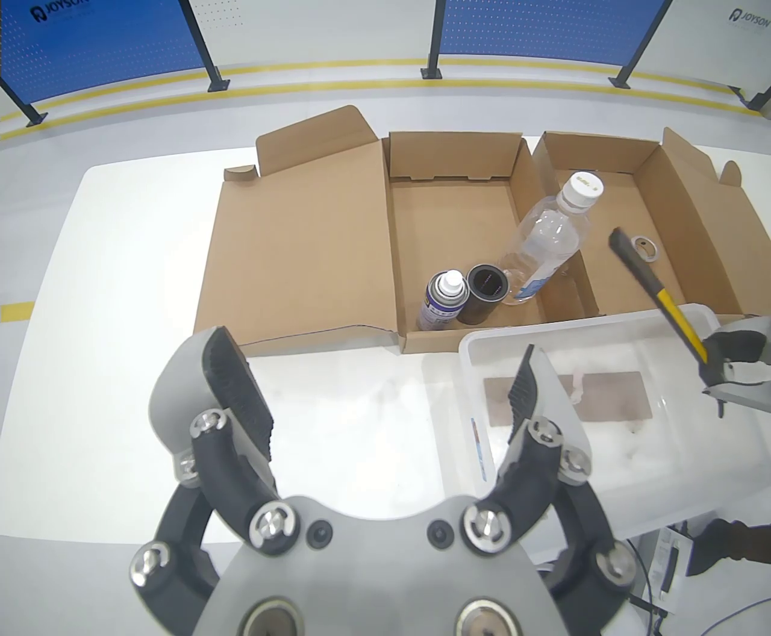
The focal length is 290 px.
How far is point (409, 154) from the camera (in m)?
0.44
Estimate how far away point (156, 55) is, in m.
1.71
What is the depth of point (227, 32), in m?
1.69
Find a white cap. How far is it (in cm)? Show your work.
Position in the image: (582, 191)
Edge pixels: (568, 203), (596, 175)
Size in the image = √((596 - 568)² + (203 - 175)²) = 40 px
True size ≈ 3.5 cm
Distance = focal length × true size / size in the image = 290 × 3.5 / 40 = 25.4 cm
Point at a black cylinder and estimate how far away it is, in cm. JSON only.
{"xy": [488, 283], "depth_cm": 34.0}
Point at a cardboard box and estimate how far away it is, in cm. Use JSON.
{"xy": [325, 250], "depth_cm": 37.5}
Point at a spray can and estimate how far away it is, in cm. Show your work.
Position in the image: (448, 288)
Edge pixels: (425, 296), (463, 307)
Size in the image = √((463 - 425)² + (307 - 296)²) = 40 px
True size ≈ 4.0 cm
Distance = focal length × true size / size in the image = 290 × 4.0 / 40 = 29.0 cm
